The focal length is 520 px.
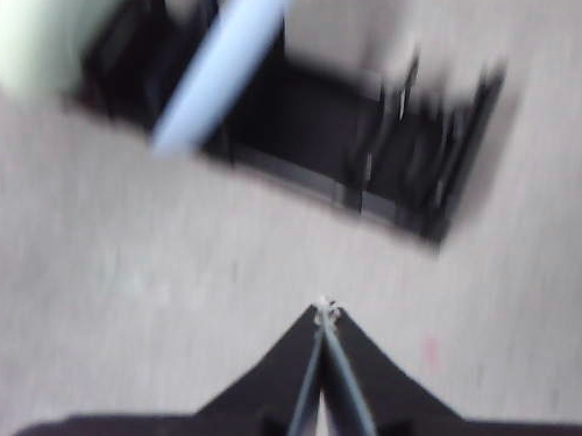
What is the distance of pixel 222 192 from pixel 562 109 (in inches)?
11.72

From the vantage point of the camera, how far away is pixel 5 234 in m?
0.445

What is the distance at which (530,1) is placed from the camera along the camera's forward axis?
1.577 ft

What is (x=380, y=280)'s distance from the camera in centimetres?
39.9

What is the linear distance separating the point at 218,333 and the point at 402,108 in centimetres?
23.2

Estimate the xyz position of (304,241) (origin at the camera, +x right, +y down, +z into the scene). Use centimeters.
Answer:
(1.1, 1.9, 41.8)

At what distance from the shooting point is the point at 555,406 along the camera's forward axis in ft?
1.153

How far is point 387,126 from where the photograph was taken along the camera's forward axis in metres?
0.415

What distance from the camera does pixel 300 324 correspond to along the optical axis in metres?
0.114

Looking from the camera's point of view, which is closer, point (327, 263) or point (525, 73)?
point (327, 263)

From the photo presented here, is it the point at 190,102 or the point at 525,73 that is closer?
the point at 190,102

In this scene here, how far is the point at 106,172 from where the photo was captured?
0.458 meters

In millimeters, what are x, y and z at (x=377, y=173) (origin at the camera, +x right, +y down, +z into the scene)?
(71, -36, 422)

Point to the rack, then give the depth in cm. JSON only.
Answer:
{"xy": [332, 123], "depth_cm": 44.6}

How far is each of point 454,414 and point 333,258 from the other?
326mm

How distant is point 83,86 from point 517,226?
36.3 cm

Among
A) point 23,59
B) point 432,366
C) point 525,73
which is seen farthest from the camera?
point 525,73

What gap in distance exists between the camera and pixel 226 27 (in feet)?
0.928
